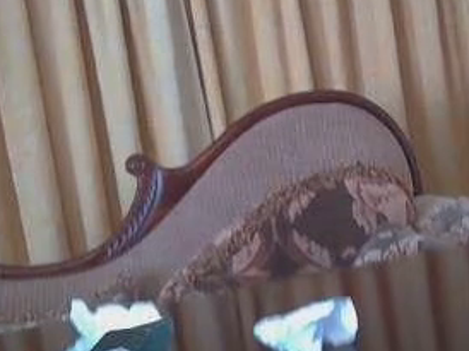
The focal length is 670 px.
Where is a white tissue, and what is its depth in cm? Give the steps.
Pixel: (298, 334)
Endpoints: (267, 345), (357, 317)
Size in the image = sqrt((357 - 267)**2 + (345 - 317)**2) = 94 px
True size ~ 7.3 cm
Distance from the camera = focal length * true size / size in the image = 670 * 7.3 / 94 = 52.0 cm
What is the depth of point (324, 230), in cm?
166.8
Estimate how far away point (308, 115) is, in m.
1.940
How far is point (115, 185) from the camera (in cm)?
236.8
